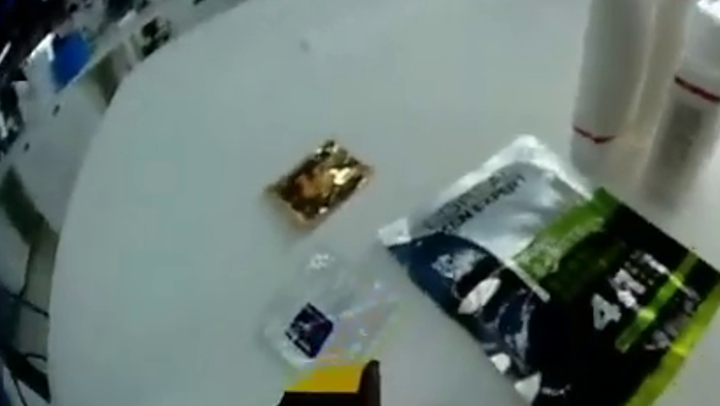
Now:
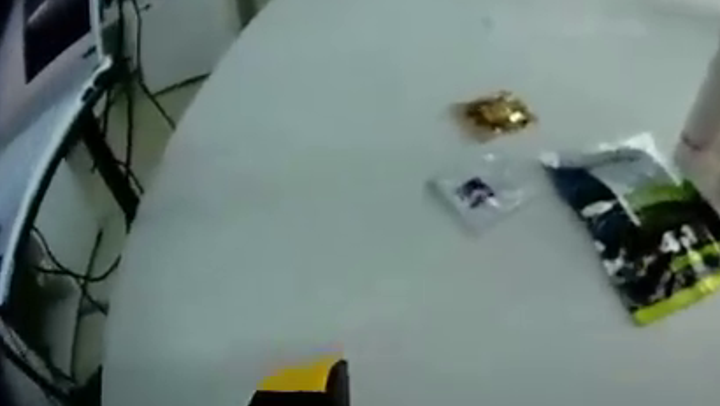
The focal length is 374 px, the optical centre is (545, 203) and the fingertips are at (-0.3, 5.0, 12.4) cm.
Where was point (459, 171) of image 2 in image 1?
[286, 299]
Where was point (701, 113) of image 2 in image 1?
[597, 81]
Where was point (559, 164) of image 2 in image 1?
[410, 235]
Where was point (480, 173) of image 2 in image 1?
[311, 293]
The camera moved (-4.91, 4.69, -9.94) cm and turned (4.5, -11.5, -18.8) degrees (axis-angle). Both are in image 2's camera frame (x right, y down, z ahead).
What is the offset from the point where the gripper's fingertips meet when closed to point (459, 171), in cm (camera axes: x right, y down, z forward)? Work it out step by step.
In image 1: (286, 299)
Lens distortion: too large to triangulate
Estimated depth ≈ 28.2 cm
Right of the camera = (x - centre x) · depth / focal length = (459 - 545) · 28.2 / 374 = -6.5 cm
Down from the camera = (y - centre y) · depth / focal length = (171 - 203) · 28.2 / 374 = -2.4 cm
Offset = (right, down, depth) - fingertips = (-6.5, -2.4, 28.2) - (-0.3, 5.0, 12.4) = (-6.2, -7.4, 15.8) cm
If I closed now, would that point be between the fingertips? no
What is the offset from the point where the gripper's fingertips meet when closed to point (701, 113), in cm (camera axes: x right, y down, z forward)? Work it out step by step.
In image 1: (597, 81)
Lens distortion: too large to triangulate
Estimated depth ≈ 28.0 cm
Right of the camera ≈ 12.8 cm
Down from the camera ≈ -7.4 cm
Offset = (right, down, depth) - fingertips = (12.8, -7.4, 28.0) - (-0.3, 5.0, 12.4) = (13.1, -12.4, 15.6) cm
If I closed now, would that point be between the fingertips? no
